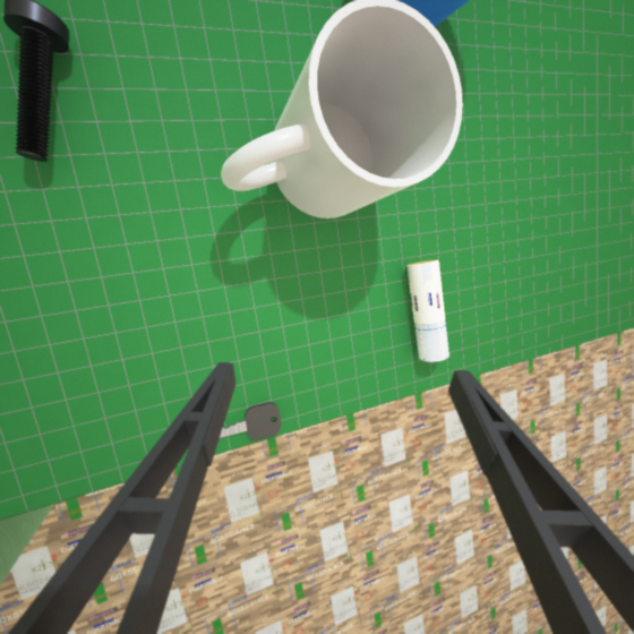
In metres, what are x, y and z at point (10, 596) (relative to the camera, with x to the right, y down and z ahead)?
(-0.663, 0.605, 0.712)

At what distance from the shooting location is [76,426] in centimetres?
18.4

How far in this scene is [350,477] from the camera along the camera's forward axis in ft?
3.12

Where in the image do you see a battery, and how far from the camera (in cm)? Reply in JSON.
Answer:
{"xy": [428, 310], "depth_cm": 22.7}

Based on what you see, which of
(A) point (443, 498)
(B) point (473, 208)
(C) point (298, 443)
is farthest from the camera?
(A) point (443, 498)

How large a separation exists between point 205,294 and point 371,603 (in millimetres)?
1257

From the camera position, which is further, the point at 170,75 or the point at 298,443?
the point at 298,443

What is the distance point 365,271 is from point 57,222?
0.18 meters

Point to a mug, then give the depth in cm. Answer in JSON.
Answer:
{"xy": [365, 110], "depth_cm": 19.8}

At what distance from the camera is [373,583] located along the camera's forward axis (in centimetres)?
102.1

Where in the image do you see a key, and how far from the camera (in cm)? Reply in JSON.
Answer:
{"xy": [257, 422], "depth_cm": 21.4}

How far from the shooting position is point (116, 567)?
2.540 ft

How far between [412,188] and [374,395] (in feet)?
0.50

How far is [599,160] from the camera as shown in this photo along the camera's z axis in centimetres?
28.8

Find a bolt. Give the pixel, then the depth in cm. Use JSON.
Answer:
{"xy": [35, 71], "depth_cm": 14.9}

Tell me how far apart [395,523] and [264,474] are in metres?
0.47

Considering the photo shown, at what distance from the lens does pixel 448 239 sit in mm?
248

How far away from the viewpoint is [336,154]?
13.0cm

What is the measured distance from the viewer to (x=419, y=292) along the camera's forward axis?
22.7 cm

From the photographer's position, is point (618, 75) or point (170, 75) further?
point (618, 75)

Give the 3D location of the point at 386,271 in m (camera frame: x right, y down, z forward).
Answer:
(0.050, -0.033, 0.234)
